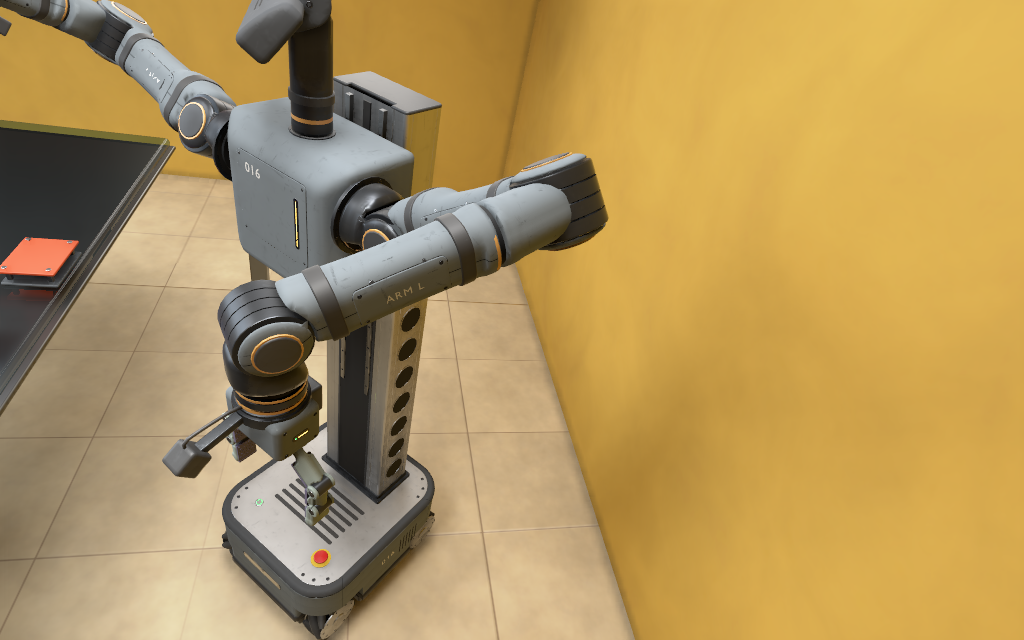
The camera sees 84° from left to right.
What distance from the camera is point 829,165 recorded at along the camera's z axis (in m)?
1.018

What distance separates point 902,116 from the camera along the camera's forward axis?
0.883 m

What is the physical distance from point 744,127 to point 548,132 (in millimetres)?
1460

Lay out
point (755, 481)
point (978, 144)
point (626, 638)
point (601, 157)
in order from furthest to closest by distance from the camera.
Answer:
point (601, 157), point (626, 638), point (755, 481), point (978, 144)

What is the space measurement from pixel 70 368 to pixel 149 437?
0.448 meters

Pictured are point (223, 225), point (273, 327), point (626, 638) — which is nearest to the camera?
point (273, 327)

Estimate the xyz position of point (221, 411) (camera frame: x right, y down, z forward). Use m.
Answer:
(-1.004, 0.316, 1.953)

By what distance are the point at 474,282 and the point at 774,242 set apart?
73.06 inches

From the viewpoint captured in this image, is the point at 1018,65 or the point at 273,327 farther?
the point at 1018,65

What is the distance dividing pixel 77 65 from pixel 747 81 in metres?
3.017

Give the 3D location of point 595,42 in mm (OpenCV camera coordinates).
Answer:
(311, -1032, 2102)

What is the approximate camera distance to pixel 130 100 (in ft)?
9.203

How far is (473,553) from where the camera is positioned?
1.735 m

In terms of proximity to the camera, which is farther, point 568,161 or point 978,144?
point 978,144

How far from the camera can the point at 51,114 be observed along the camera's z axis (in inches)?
109.58

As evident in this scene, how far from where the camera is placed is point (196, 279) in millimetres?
2454

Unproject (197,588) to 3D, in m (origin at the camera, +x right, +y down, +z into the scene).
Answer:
(-0.837, 0.715, 1.504)

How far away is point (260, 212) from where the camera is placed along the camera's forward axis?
2.968 feet

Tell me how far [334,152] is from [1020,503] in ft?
3.350

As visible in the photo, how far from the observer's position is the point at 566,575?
1740 mm

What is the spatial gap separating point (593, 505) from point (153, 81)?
169.1 centimetres

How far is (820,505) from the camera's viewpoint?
1006 mm

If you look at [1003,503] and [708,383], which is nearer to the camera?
[1003,503]
